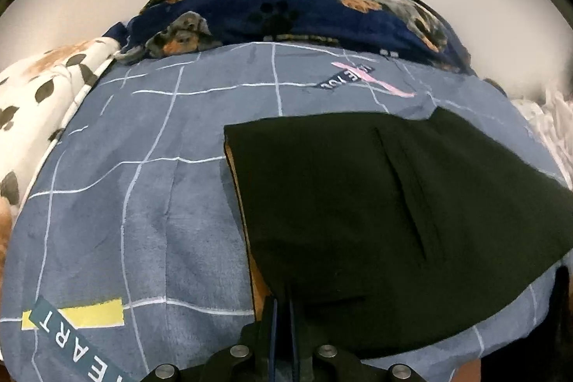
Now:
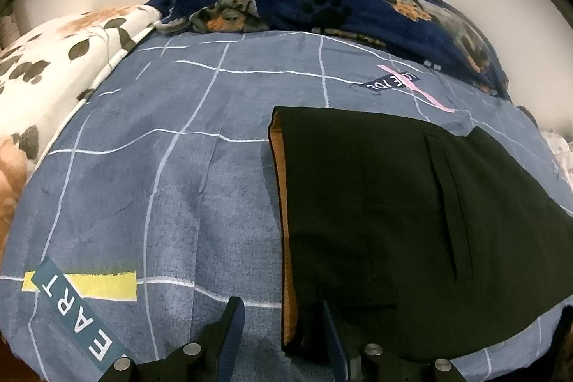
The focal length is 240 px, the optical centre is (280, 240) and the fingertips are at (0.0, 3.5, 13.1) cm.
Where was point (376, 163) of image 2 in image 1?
[325, 163]
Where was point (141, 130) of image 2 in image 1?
[110, 165]
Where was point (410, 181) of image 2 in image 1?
[364, 174]
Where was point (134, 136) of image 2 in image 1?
[104, 171]
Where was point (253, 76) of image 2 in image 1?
[208, 96]
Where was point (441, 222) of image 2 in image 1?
[403, 209]
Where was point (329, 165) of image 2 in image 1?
[279, 173]
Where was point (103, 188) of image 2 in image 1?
[82, 225]
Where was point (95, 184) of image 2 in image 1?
[74, 222]
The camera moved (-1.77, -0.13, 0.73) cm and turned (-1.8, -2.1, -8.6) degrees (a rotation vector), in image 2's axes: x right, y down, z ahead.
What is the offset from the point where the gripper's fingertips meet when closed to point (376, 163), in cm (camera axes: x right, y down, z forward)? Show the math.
Same point in image 1: (325, 163)
Lens distortion: too large to triangulate
Estimated depth ≈ 13.7 cm
Right of the camera ≈ 6.0 cm
Down from the camera ≈ -4.9 cm
From the fingertips = (right, down, depth) - fingertips = (6.0, -4.9, 13.7) - (0.0, 3.5, 13.1) = (6.0, -8.4, 0.6) cm
Would the fingertips close on that exact spot? no
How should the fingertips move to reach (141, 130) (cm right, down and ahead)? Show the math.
Same point in image 1: (110, 165)
Lens distortion: too large to triangulate
Estimated depth ≈ 16.9 cm
Right of the camera ≈ -12.2 cm
Down from the camera ≈ -9.7 cm
From the fingertips = (right, down, depth) - fingertips = (-12.2, -9.7, 16.9) - (0.0, 3.5, 13.1) = (-12.2, -13.2, 3.8) cm
Would the fingertips close on that exact spot? no
